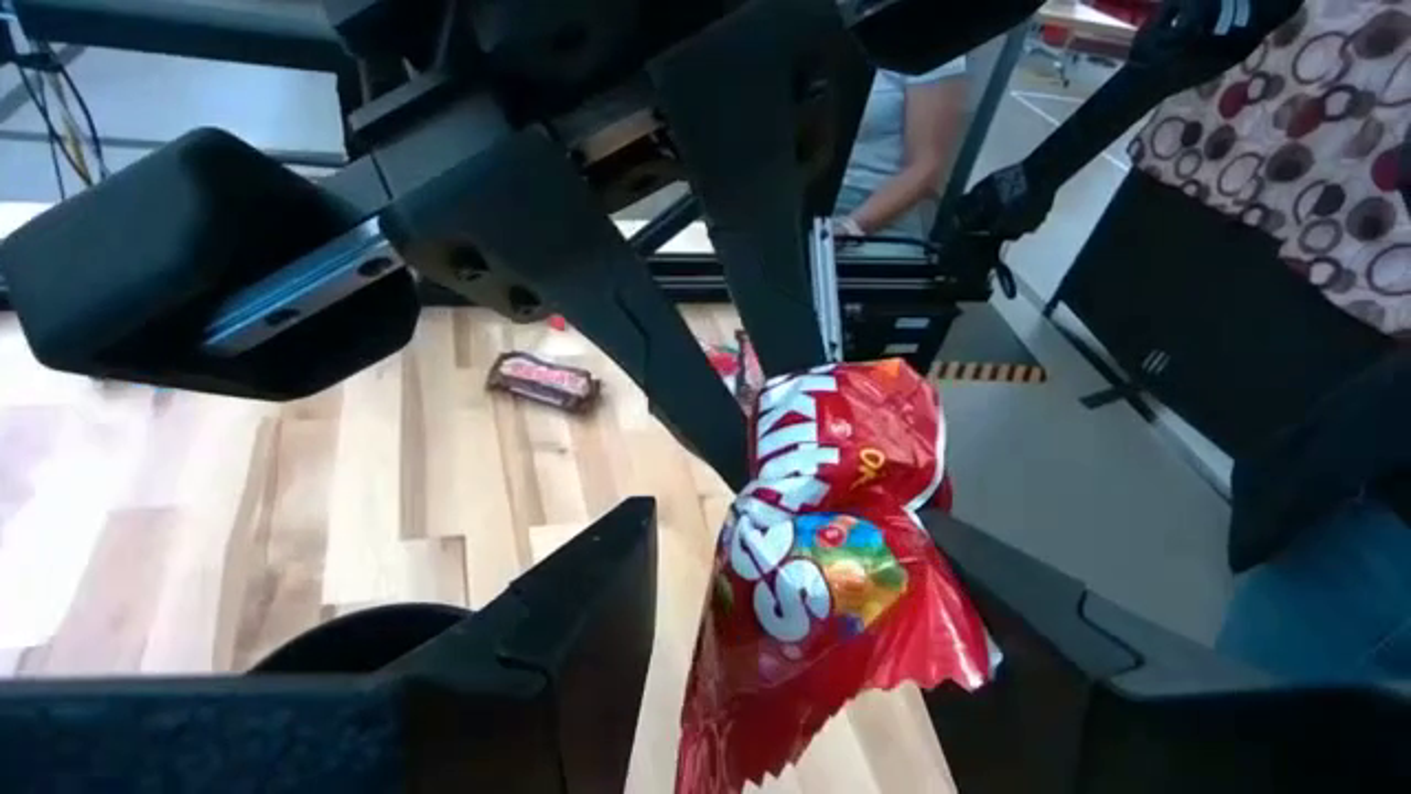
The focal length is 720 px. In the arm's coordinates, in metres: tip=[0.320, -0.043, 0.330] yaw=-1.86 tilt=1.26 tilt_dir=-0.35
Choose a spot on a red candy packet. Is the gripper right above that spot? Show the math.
Red candy packet: at (841, 616)
Going straight down, the gripper lands at: (777, 528)
Error right in the image: about 0.004 m
Error up in the image: about -0.023 m
Image right, in the arm's axes = (cos(yaw), sin(yaw)) = (cos(-1.86), sin(-1.86)) = (-0.285, -0.958)
Image up, in the arm's axes = (-sin(yaw), cos(yaw)) = (0.958, -0.285)
Move = error right * image right + error up * image up = 0.004 * (-0.285, -0.958) + (-0.023) * (0.958, -0.285) = (-0.023, 0.003) m
Goal = tip + move = (0.320, -0.043) + (-0.023, 0.003) = (0.297, -0.040) m
Length of the move = sqrt((-0.023)^2 + 0.003^2) = 0.023 m
Lined up (within 0.02 m)? 0.023 >= 0.02, so no
